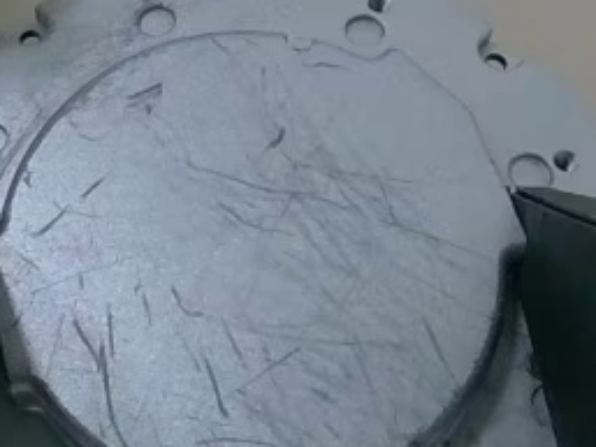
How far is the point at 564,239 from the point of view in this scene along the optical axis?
0.093 m

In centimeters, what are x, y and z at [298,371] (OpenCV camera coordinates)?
(0.0, 1.5, 9.4)

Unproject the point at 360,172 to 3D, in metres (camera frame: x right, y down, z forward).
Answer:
(0.007, -0.006, 0.102)

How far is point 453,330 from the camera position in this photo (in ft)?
0.319

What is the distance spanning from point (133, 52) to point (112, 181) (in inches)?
0.63

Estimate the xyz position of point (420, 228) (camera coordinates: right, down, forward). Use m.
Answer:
(0.013, 0.000, 0.100)

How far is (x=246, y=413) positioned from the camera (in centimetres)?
9.2

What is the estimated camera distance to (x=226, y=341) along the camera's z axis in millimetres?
94

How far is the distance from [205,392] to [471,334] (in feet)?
0.089

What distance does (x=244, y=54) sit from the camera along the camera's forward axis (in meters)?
0.105

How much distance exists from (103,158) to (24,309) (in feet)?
0.061

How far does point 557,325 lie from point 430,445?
17 millimetres

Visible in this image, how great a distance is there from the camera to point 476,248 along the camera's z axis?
10.0cm

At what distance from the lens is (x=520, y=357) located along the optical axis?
0.327 ft

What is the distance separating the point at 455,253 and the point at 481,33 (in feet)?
0.093

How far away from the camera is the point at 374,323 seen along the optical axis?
0.316 ft

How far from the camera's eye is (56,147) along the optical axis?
99 mm

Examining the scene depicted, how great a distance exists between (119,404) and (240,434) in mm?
12
